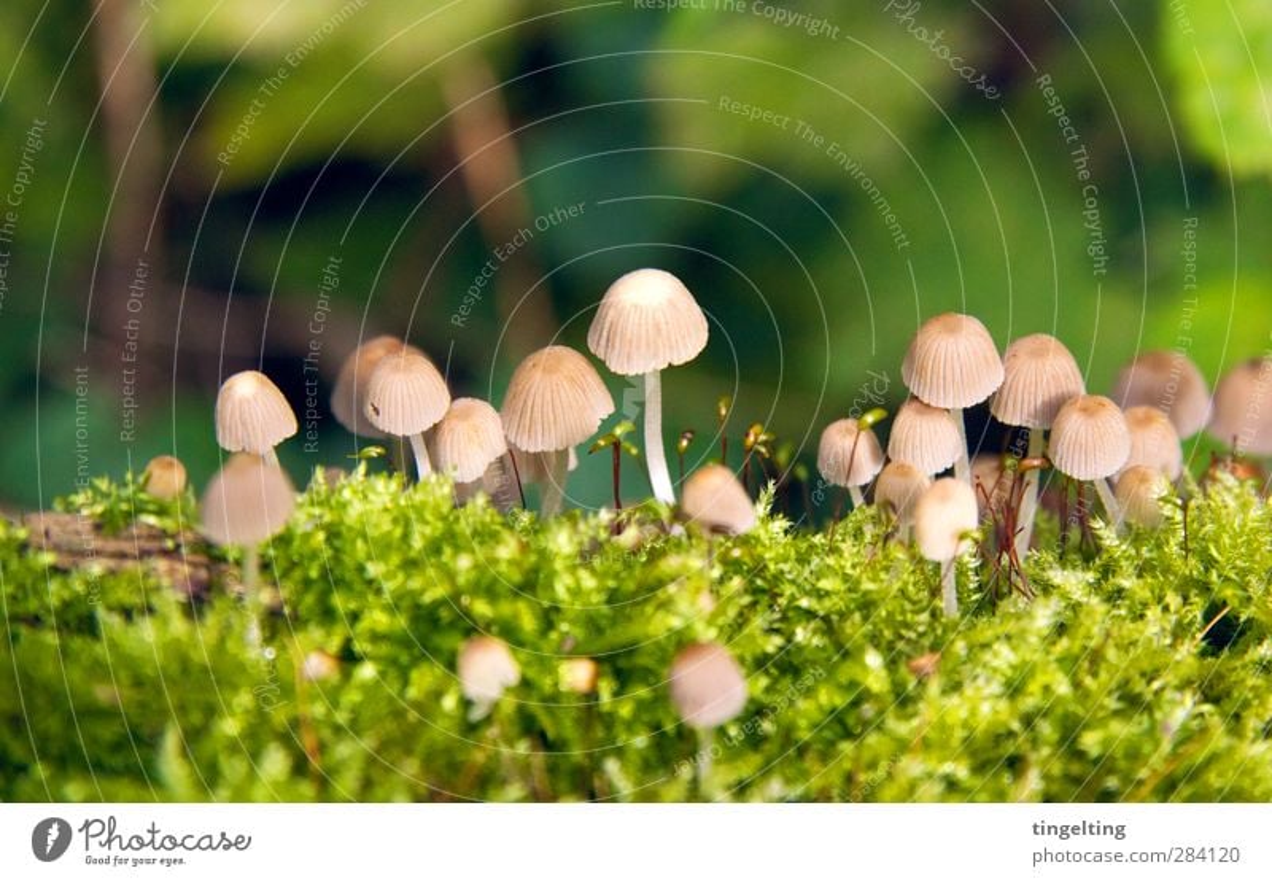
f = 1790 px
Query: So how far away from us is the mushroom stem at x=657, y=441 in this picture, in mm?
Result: 185
